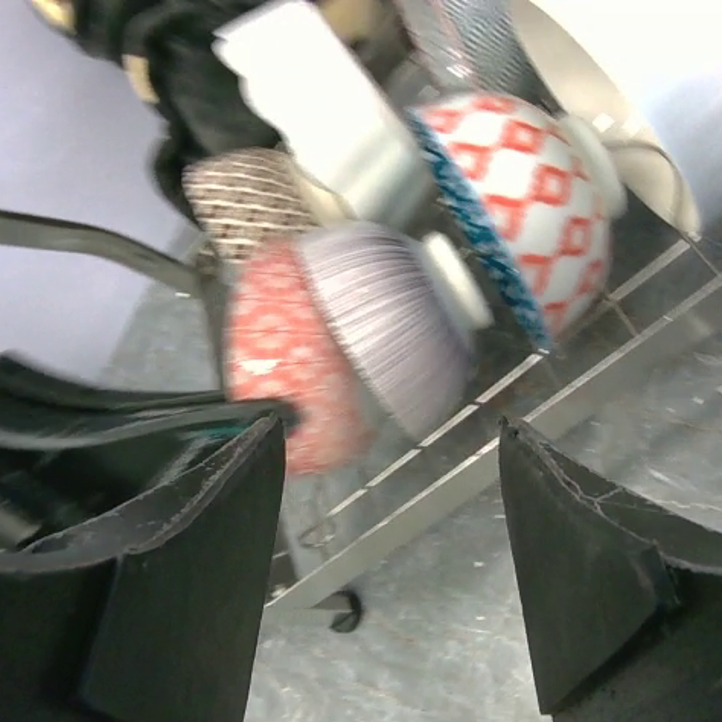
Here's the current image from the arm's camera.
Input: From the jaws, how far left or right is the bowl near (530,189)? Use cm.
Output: 5.1 cm right, roughly.
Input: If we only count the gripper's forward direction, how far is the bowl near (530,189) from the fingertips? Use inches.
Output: Looks like 4.2 in.
